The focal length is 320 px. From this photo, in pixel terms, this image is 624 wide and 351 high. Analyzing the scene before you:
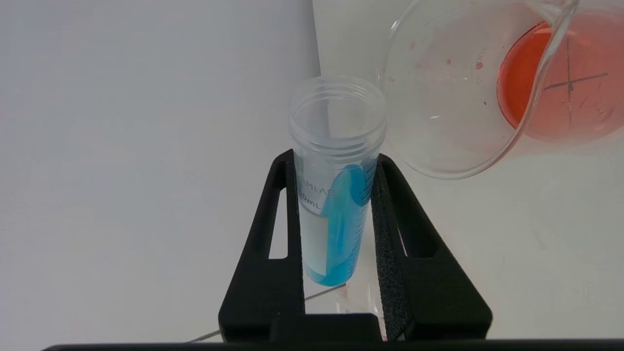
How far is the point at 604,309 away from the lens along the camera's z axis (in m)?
0.188

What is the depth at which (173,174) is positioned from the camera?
1.115 feet

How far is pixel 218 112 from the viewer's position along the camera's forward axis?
36.2 cm

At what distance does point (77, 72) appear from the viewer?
305 mm

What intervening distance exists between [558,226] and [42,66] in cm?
44.8

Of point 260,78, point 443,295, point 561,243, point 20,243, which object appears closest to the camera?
point 443,295

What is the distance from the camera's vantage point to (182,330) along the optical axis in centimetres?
34.5

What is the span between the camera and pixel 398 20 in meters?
0.301

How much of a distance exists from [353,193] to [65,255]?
316mm

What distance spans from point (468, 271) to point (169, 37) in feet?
1.235

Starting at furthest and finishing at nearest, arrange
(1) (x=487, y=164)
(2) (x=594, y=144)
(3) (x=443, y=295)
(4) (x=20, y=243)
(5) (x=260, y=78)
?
1. (5) (x=260, y=78)
2. (4) (x=20, y=243)
3. (1) (x=487, y=164)
4. (2) (x=594, y=144)
5. (3) (x=443, y=295)

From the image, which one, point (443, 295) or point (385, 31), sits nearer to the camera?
point (443, 295)

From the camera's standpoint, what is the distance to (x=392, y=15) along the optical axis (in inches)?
12.19

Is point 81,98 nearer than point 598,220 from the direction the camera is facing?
No

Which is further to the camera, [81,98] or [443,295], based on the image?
[81,98]

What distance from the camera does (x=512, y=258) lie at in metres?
0.234

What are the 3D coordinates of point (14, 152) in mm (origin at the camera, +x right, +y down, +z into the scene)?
(-272, -19, 288)

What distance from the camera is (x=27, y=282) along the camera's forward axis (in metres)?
0.285

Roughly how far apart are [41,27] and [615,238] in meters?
0.479

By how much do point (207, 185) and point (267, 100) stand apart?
4.98 inches

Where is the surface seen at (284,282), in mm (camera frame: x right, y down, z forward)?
(-6, 26, 74)

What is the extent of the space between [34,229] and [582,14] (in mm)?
448

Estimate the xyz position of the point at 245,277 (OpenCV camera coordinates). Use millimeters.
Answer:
(-15, 25, 75)
